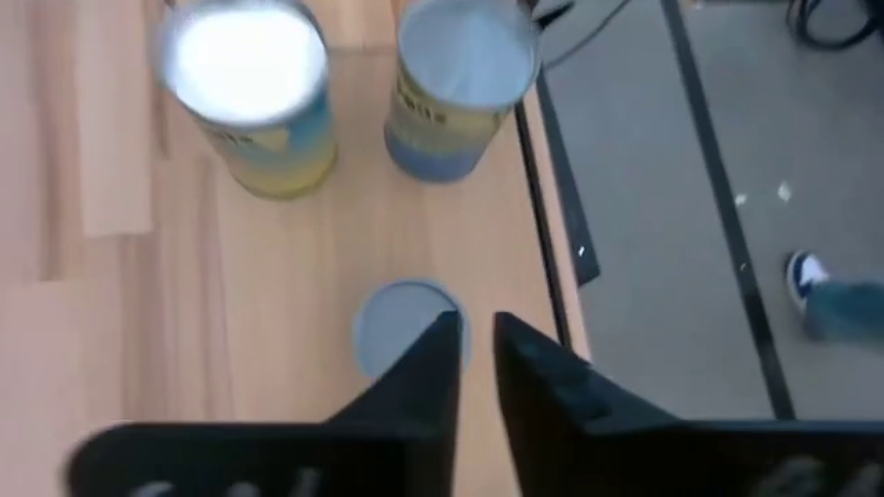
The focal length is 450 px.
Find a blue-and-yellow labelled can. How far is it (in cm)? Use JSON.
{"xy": [243, 54], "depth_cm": 18.9}
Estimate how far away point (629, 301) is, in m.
1.308
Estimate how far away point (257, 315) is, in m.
0.259
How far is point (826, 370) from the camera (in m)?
1.388
